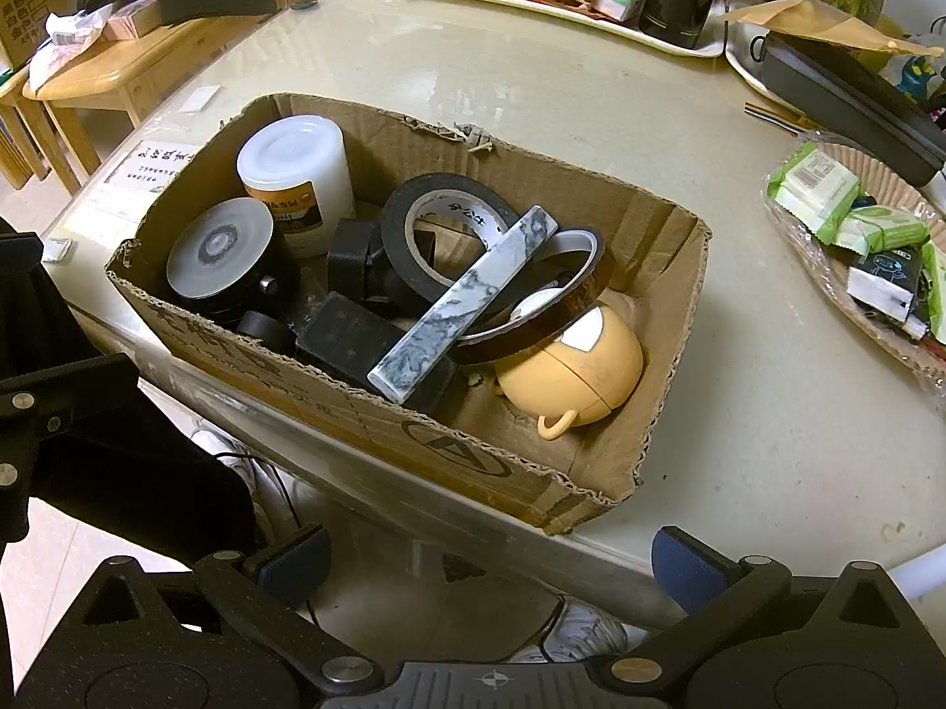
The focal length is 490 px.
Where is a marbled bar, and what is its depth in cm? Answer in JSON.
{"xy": [464, 304], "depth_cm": 18.4}
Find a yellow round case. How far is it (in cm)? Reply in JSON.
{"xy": [579, 369], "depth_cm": 16.7}
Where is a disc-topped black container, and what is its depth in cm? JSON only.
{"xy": [221, 245], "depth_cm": 18.7}
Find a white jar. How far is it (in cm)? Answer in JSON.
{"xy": [296, 166], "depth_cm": 19.3}
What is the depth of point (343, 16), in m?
0.355
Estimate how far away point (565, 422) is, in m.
0.174
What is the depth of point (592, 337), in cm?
16.6
